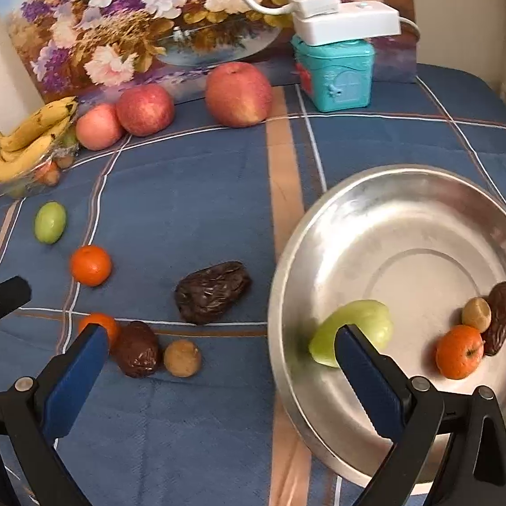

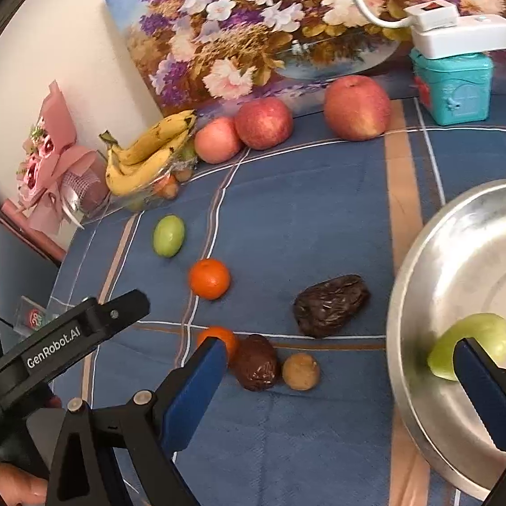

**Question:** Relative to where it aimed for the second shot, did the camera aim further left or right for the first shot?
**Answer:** Right.

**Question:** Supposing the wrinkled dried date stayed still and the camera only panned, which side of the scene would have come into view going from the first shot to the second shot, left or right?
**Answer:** Left.

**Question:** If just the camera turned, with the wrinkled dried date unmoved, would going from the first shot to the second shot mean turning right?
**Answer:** No.

